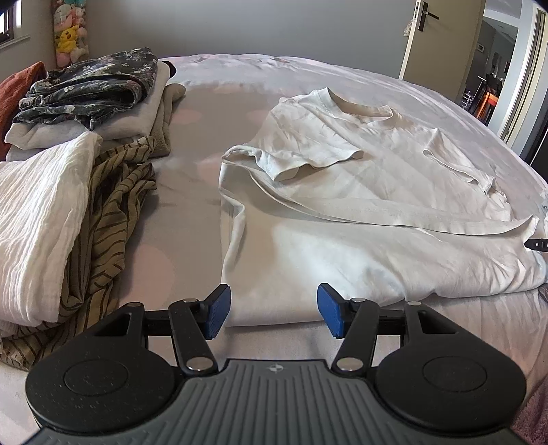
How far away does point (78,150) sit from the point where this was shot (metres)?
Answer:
0.18 m
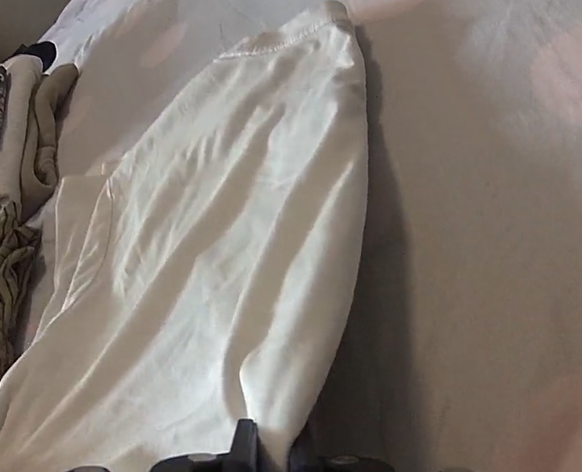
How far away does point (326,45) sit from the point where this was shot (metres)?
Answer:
0.28 m
